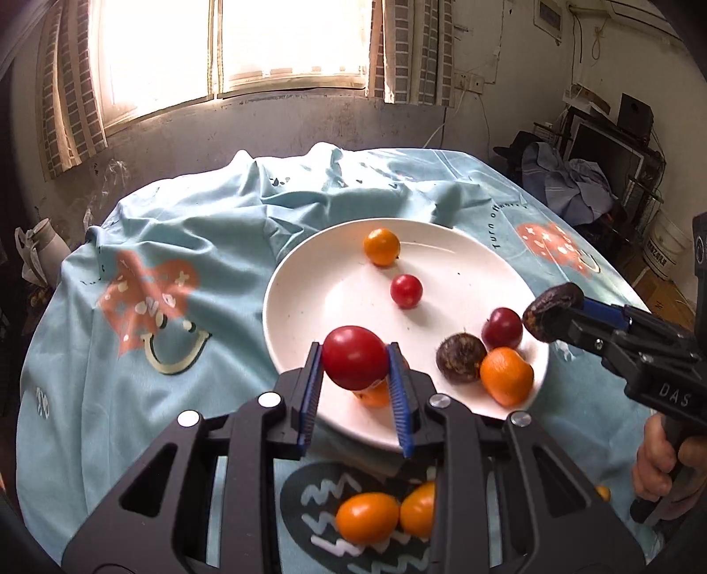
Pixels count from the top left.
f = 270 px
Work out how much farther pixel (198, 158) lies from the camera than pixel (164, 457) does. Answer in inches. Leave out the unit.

30.2

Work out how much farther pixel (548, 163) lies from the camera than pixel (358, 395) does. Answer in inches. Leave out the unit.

27.2

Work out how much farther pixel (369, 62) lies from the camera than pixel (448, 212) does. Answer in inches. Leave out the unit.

12.2

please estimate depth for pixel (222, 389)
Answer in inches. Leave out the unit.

7.2

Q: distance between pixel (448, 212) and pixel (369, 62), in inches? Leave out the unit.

27.4

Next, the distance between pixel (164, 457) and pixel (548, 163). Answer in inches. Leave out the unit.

51.7

